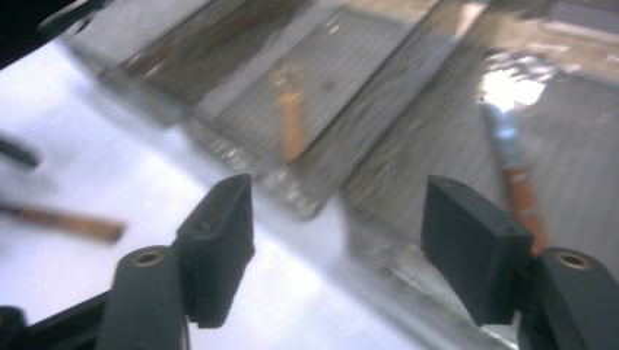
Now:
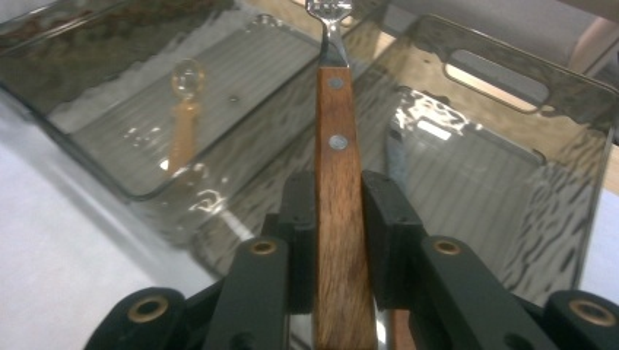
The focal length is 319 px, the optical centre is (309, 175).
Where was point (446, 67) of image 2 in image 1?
[543, 21]
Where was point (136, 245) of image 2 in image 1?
[267, 218]
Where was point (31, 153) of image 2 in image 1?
[171, 152]
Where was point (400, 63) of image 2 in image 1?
[492, 26]
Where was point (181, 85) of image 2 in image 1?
[280, 80]
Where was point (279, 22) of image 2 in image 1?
[357, 9]
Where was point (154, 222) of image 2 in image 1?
[289, 191]
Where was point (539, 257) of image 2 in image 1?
out of view
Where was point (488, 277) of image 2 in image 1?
on the gripper
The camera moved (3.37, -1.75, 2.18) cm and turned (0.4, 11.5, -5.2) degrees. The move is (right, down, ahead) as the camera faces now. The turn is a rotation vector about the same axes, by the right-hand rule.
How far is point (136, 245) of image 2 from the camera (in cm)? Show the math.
In image 1: (267, 218)
Lens distortion: small
Corrected for the turn = (267, 218) rotated by (-0.4, -11.5, 5.2) degrees = (195, 215)
Shift in x = 195 - 136 = 59 px
Pixels from centre = 195 - 309 = -114 px
Depth = (focal length · move right - pixels from centre · move ahead) / shift = (319 · 3.37 - (-114) · 2.18) / 59 = (1075.03 - (-248.52)) / 59 = 1323.55 / 59 = 22.4 cm
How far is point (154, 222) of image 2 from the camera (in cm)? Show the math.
In image 1: (289, 191)
Lens distortion: small
Corrected for the turn = (289, 191) rotated by (-0.4, -11.5, 5.2) degrees = (222, 189)
Shift in x = 222 - 154 = 68 px
Pixels from centre = 222 - 309 = -87 px
Depth = (focal length · move right - pixels from centre · move ahead) / shift = (319 · 3.37 - (-87) · 2.18) / 68 = (1075.03 - (-189.66)) / 68 = 1264.69 / 68 = 18.6 cm
